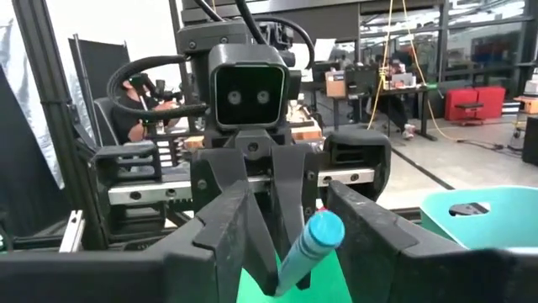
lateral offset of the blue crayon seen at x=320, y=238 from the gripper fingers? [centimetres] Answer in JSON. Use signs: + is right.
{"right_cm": 0.4}
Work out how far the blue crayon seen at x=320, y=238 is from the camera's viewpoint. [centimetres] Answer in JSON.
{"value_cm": 7.1}
